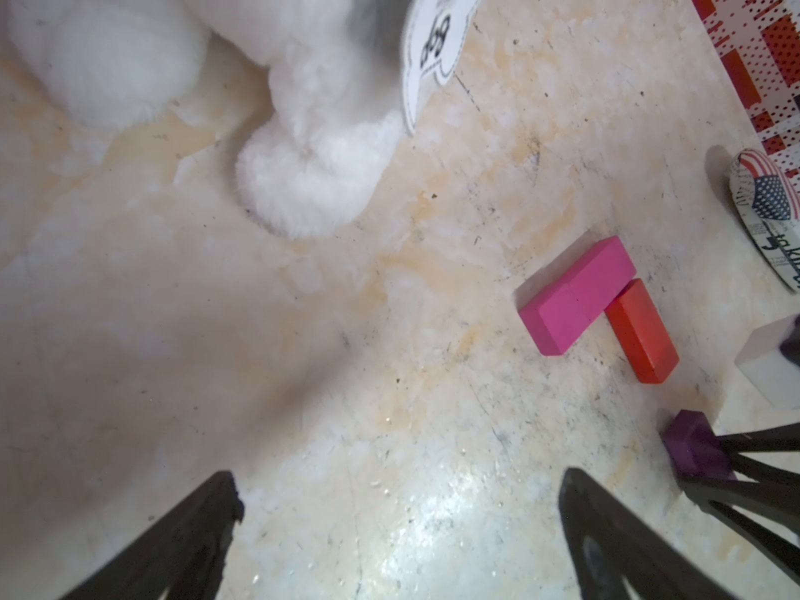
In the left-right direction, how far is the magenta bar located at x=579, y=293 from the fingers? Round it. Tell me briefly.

Close to 4 inches to the right.

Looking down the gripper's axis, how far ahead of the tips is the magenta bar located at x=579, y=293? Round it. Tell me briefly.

5 inches along the approach axis.

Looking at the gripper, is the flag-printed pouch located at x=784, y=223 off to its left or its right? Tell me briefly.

From what I can see, right.

